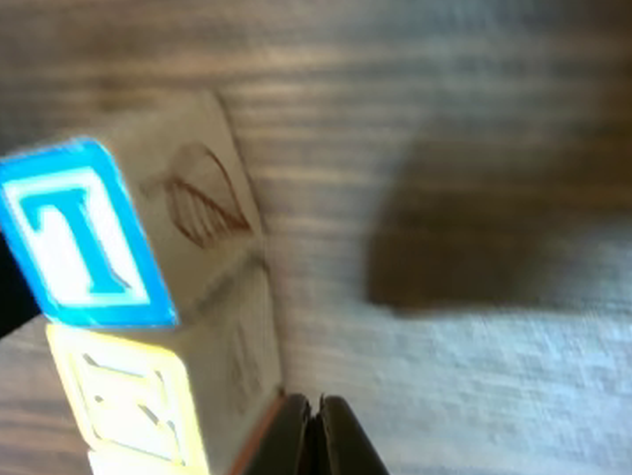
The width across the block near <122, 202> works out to 4 cm.
